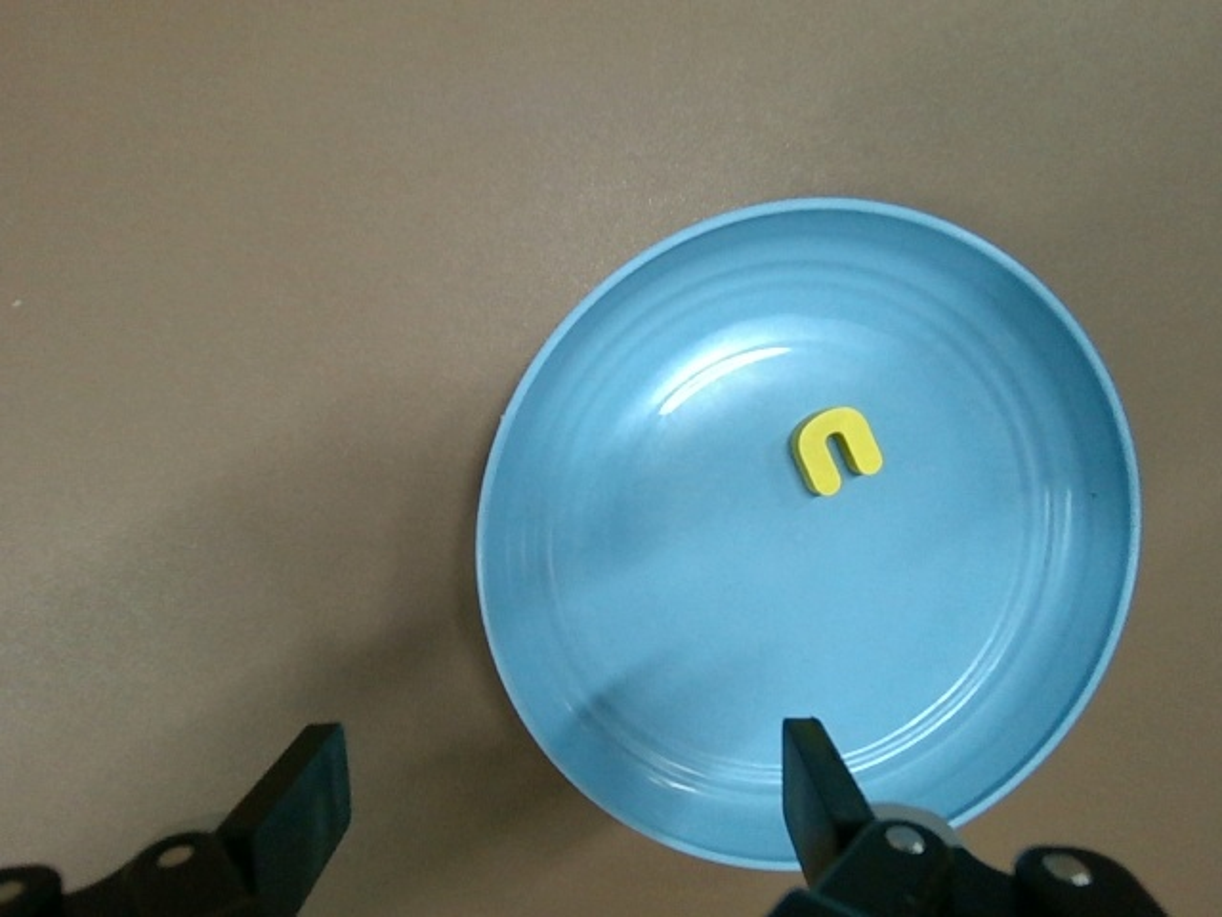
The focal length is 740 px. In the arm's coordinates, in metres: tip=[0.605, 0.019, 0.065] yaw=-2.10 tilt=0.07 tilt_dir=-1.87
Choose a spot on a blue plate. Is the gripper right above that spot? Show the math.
Blue plate: pixel (680, 600)
Going straight down, the gripper lands at: (563, 643)
Gap right in the picture: about 0.036 m
Gap up in the picture: about 0.010 m
Picture right, in the arm's axes = (cos(yaw), sin(yaw)) = (cos(-2.10), sin(-2.10)) = (-0.505, -0.863)
Picture up, in the arm's axes = (-sin(yaw), cos(yaw)) = (0.863, -0.505)
Move = gap right * picture right + gap up * picture up = 0.036 * (-0.505, -0.863) + 0.010 * (0.863, -0.505) = (-0.010, -0.036) m
Goal = tip + move = (0.605, 0.019) + (-0.010, -0.036) = (0.595, -0.017) m
Length of the move = sqrt((-0.010)^2 + (-0.036)^2) = 0.037 m
Lined up (within 0.02 m)? 0.037 >= 0.02, so no
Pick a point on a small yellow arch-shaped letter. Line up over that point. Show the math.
Small yellow arch-shaped letter: pixel (842, 425)
Going straight down, the gripper lands at: (563, 643)
Gap right in the picture: about 0.085 m
Gap up in the picture: about 0.063 m
Picture right, in the arm's axes = (cos(yaw), sin(yaw)) = (cos(-2.10), sin(-2.10)) = (-0.505, -0.863)
Picture up, in the arm's axes = (-sin(yaw), cos(yaw)) = (0.863, -0.505)
Move = gap right * picture right + gap up * picture up = 0.085 * (-0.505, -0.863) + 0.063 * (0.863, -0.505) = (0.011, -0.105) m
Goal = tip + move = (0.605, 0.019) + (0.011, -0.105) = (0.616, -0.086) m
Length of the move = sqrt(0.011^2 + (-0.105)^2) = 0.106 m
Lined up already (within 0.02 m)? 0.106 >= 0.02, so no
